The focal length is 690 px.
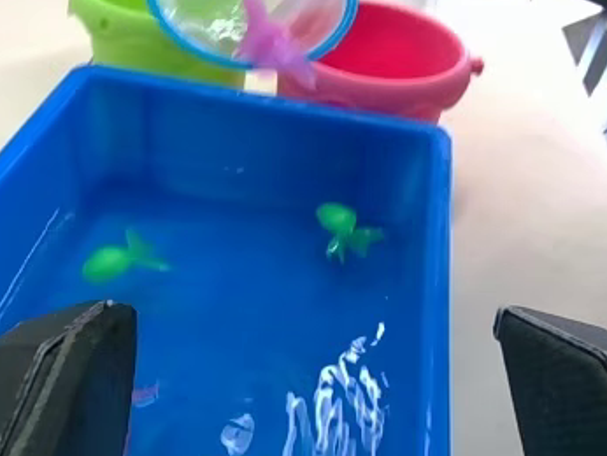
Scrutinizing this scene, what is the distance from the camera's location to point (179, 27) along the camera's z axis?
0.337 m

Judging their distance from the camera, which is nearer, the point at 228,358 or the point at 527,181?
the point at 228,358

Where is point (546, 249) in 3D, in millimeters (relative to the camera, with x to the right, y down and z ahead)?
(141, 13, 401)

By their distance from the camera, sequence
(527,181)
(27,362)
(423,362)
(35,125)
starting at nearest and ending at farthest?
1. (27,362)
2. (423,362)
3. (35,125)
4. (527,181)

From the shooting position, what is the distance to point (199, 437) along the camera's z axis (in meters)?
0.253

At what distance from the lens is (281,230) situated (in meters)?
0.358

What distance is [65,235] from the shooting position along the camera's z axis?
13.06 inches

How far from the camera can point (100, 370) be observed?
76 millimetres

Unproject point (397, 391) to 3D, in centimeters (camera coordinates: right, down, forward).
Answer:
(3.4, 6.1, 25.1)

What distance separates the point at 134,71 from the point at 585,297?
26.1 cm

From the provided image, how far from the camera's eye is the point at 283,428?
0.261m

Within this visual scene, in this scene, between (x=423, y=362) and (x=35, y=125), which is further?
(x=35, y=125)

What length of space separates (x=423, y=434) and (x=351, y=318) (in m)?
0.117

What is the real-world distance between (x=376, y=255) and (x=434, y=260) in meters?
0.091

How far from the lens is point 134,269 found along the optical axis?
0.326m

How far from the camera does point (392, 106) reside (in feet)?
1.170

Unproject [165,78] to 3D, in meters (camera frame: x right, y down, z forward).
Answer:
(-0.066, -0.071, 0.333)

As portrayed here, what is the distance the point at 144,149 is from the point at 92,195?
36 millimetres

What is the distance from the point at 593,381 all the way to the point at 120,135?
30.7 centimetres

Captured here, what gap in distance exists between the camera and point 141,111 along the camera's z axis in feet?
1.110

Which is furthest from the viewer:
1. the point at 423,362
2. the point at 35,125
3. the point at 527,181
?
the point at 527,181
